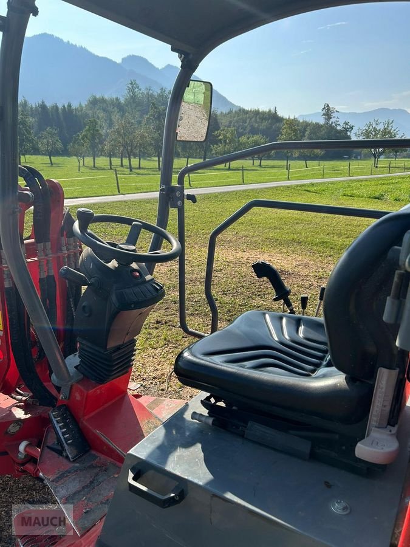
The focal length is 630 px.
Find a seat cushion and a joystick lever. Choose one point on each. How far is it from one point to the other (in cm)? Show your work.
Seat cushion: pixel (275, 367), depth ≈ 167.4 cm
Joystick lever: pixel (274, 282), depth ≈ 220.6 cm
Difference across the image ≈ 22.7 cm
Depth difference = 220.6 - 167.4 = 53.2 cm
Straight-line distance = √(difference across the image² + depth difference²) = √(22.7² + 53.2²) = 57.8 cm
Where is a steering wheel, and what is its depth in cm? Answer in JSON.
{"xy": [129, 244], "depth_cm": 187.9}
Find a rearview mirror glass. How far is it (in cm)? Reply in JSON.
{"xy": [195, 112], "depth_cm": 223.3}
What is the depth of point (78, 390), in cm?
189.9
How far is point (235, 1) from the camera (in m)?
1.847
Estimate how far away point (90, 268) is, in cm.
184.9
